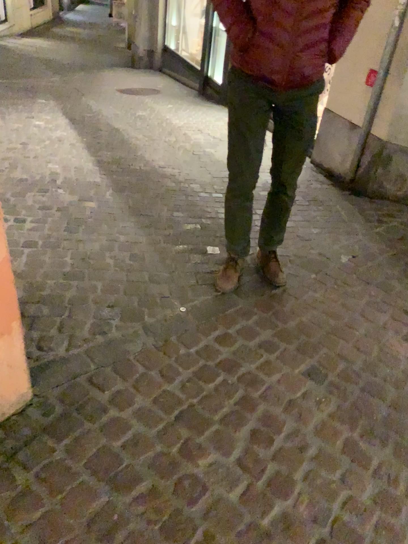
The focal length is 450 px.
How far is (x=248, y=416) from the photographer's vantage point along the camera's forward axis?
61.5 inches

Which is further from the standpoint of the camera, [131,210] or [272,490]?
[131,210]

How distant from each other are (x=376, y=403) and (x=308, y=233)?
4.56ft

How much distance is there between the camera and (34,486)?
1.24m

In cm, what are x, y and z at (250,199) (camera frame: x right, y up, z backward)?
(22, 30, -203)

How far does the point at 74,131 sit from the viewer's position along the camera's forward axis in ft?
15.8

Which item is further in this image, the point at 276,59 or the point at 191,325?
the point at 191,325

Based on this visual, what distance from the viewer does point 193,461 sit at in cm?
138

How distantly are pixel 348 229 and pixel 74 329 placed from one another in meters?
1.99

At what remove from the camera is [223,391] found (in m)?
1.65

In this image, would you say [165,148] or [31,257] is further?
[165,148]

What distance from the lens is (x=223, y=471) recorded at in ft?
4.48

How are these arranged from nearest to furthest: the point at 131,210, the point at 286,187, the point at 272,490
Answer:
the point at 272,490, the point at 286,187, the point at 131,210

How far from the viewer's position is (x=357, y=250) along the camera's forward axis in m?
2.75

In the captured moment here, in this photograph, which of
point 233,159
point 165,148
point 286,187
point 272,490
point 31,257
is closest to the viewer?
point 272,490

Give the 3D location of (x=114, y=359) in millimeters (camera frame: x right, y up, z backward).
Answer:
(-338, -355, -1706)

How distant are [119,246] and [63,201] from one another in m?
0.76

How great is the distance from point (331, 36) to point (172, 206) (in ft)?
5.28

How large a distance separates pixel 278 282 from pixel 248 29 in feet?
3.85

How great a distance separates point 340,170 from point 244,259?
1.88 m

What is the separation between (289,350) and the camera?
189cm

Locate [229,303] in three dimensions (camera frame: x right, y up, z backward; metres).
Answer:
(0.12, -0.18, -2.11)

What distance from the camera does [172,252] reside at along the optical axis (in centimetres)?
248
